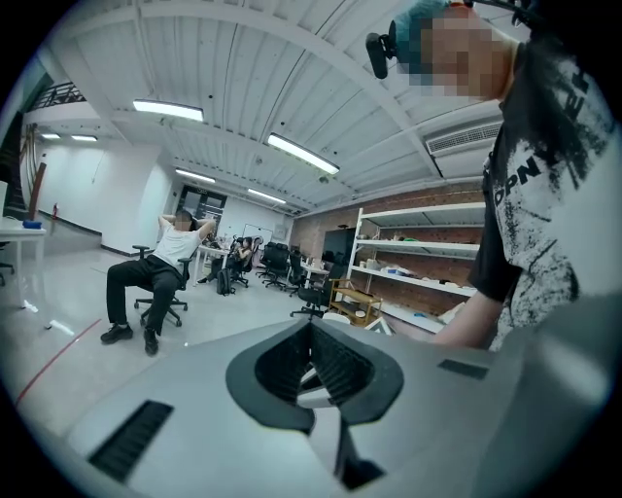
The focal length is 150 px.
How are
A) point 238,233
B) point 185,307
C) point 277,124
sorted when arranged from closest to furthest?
1. point 185,307
2. point 277,124
3. point 238,233

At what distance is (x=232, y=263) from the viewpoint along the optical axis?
302.6 cm

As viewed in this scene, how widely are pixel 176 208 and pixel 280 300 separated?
16.104 ft

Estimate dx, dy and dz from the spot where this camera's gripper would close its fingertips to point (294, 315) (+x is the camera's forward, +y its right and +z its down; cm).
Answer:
(226.5, -26.0, 109.3)

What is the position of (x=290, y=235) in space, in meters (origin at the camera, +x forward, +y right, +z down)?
(5.519, -0.746, -0.493)

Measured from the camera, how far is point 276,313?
2316mm

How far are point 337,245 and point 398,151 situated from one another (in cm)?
210.7

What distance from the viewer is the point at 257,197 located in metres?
4.784

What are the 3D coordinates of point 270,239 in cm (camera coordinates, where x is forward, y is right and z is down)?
(521.3, -141.8, -32.9)

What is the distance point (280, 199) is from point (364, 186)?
8.348 feet

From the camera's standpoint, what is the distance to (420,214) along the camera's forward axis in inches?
63.48

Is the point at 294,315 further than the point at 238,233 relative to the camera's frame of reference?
No

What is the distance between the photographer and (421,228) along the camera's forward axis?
1995mm

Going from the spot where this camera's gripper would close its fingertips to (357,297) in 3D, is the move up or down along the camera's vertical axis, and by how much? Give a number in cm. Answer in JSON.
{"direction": "down", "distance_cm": 59.5}

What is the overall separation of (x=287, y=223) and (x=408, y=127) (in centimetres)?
467.3

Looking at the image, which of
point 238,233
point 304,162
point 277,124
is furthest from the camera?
point 238,233

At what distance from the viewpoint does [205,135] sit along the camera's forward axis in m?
1.987

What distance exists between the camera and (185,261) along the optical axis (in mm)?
1212

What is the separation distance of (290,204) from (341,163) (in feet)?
9.465

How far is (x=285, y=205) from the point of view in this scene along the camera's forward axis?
5117 mm

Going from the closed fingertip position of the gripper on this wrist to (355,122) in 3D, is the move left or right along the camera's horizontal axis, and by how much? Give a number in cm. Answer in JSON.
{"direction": "right", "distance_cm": 61.7}

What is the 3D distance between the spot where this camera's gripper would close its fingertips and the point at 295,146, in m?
2.369

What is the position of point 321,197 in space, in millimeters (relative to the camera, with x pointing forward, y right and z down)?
(4547, 368, -1635)

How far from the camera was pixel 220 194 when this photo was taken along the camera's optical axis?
464.4 cm

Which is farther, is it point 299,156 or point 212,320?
point 299,156

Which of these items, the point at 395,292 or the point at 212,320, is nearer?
the point at 212,320

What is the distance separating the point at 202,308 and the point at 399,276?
2659mm
